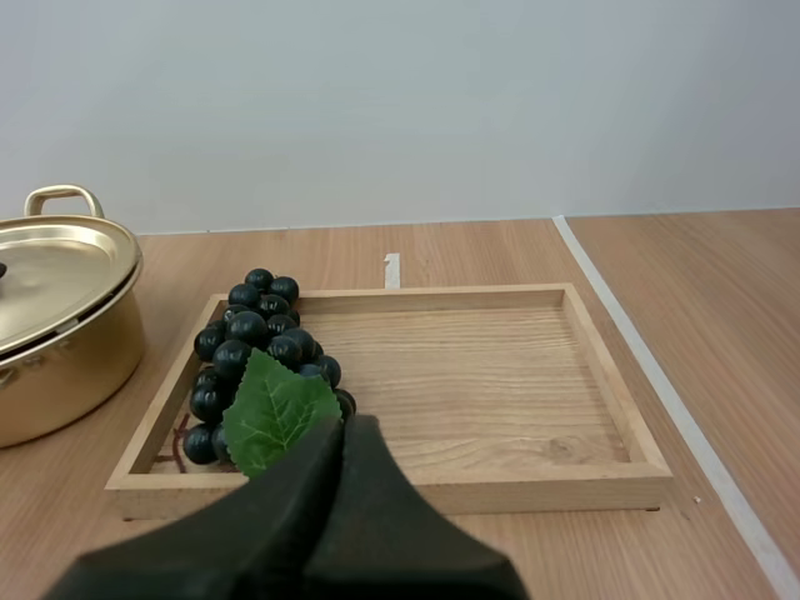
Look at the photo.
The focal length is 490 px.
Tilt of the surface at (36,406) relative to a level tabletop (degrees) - 78°
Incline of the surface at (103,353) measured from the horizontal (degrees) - 77°
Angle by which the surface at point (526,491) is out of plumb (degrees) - 4°
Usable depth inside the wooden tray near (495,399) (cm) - 1.6 centimetres
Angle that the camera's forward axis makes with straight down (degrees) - 55°
